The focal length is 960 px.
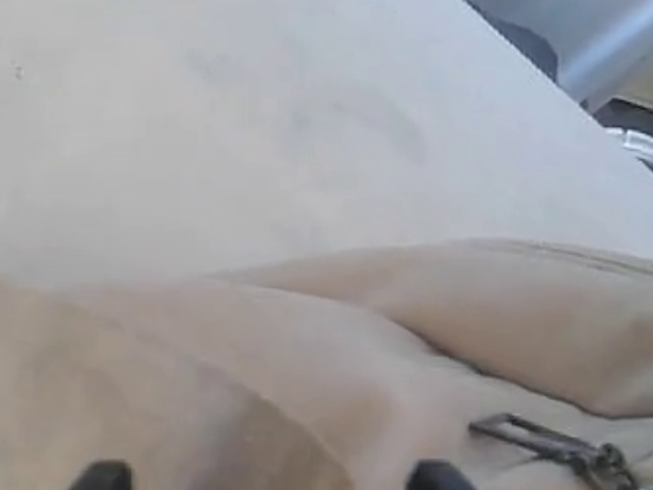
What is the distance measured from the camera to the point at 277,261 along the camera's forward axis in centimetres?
40.6

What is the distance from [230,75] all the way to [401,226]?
10.8cm

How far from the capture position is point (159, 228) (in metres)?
0.380

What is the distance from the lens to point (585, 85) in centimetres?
227.6

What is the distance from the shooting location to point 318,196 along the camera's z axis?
1.457 feet

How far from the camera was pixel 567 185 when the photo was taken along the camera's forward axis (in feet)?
1.876

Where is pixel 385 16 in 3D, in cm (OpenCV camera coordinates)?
(3.3, -13.0, 56.0)

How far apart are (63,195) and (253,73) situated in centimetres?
13.8

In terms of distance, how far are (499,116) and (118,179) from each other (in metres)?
0.266

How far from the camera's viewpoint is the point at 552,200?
55.3 cm

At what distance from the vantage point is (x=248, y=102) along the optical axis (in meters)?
0.452

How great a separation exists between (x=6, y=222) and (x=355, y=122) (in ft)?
0.672

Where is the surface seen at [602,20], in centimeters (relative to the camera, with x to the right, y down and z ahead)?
(59.7, -48.7, 217.7)

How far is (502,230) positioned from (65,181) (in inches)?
9.51

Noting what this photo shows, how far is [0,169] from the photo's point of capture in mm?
352

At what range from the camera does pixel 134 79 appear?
41.8 centimetres

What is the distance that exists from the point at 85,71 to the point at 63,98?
2.1 centimetres

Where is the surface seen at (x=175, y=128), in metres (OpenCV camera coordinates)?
(-0.065, -0.051, 0.416)
